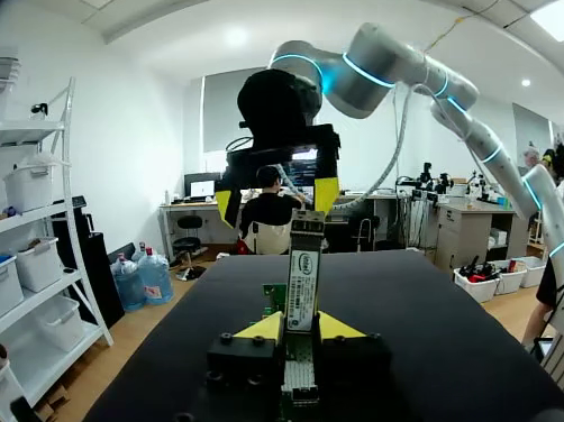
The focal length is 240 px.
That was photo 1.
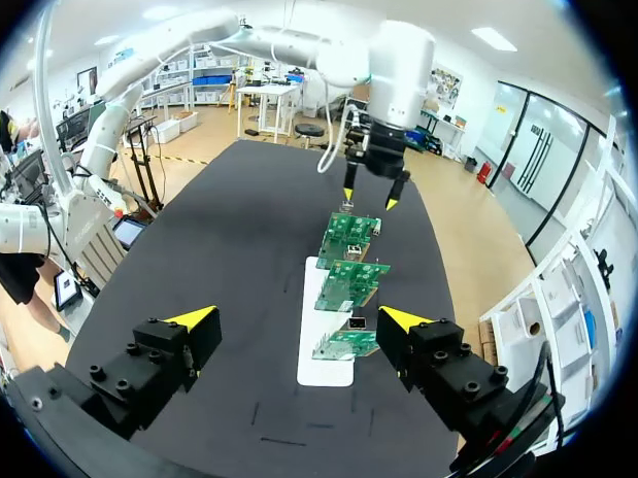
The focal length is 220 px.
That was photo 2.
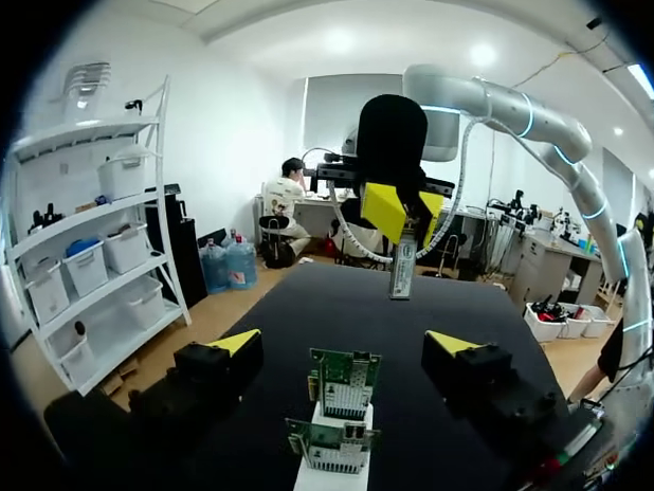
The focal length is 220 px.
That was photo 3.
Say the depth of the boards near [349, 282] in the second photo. About 0.26 m.
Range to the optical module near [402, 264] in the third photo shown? The depth is 0.14 m.
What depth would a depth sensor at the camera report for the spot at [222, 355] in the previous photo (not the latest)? Somewhere near 0.25 m.
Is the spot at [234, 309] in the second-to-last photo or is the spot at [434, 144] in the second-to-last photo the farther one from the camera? It's the spot at [434, 144] in the second-to-last photo.
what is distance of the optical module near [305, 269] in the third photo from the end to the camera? The depth is 0.12 m.
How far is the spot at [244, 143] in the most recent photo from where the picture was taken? 2.38 m.
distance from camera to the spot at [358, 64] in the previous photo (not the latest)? The spot at [358, 64] in the previous photo (not the latest) sits about 0.27 m away.
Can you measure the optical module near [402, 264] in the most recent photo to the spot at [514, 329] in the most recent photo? Approximately 0.49 m.
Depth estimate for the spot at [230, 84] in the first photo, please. It's 2.99 m away.
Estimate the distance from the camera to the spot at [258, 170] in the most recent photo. Looks like 2.73 m.
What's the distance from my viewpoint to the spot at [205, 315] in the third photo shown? Estimated at 1.52 m.
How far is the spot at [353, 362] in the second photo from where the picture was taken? Maybe 0.28 m.
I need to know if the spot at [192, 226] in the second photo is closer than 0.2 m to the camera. Nope.
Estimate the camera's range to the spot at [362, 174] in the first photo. The spot at [362, 174] in the first photo sits about 2.95 m away.
